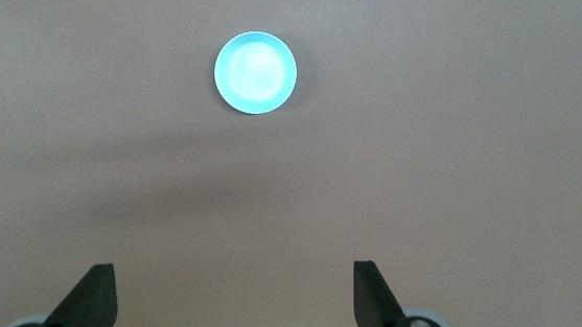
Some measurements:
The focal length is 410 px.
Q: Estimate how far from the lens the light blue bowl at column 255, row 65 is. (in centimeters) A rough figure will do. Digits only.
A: 62
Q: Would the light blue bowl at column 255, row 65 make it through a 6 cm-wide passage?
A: No.
